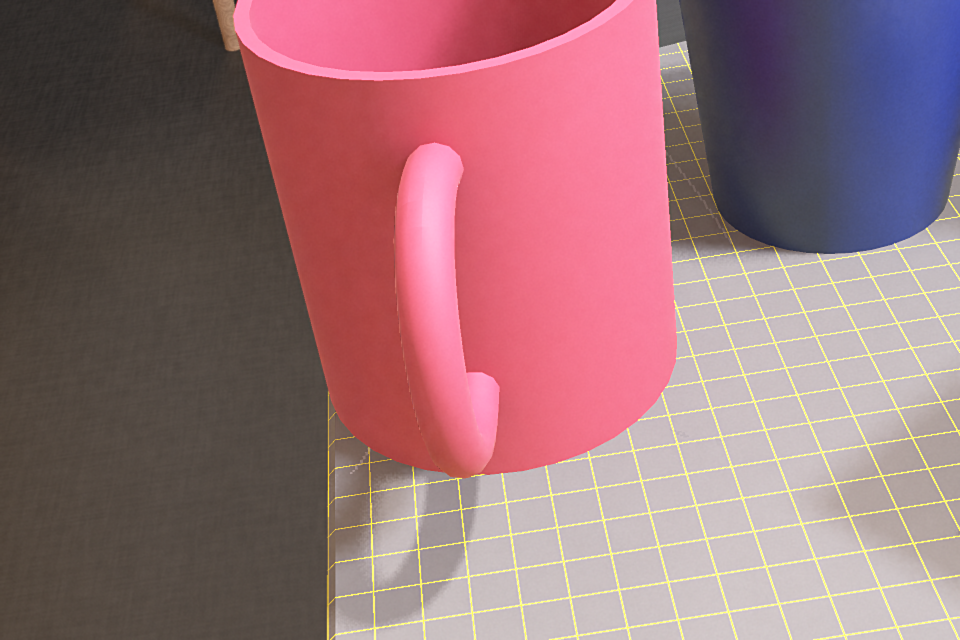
(1) Find the distance between the mug seen at <521, 224> and pixel <321, 410>. (Unit: inches) Roughly is fine.
Solution: 43 in.
(2) What depth does the camera see pixel <341, 315> at in inches? Roughly is fine.
Solution: 11 in.
(3) the depth at pixel <807, 179> in inches? Roughly is fine.
Solution: 13 in.
(4) What's the z-distance of the mug seen at <521, 224> from the camera in inches? Roughly is fine.
Solution: 10 in.
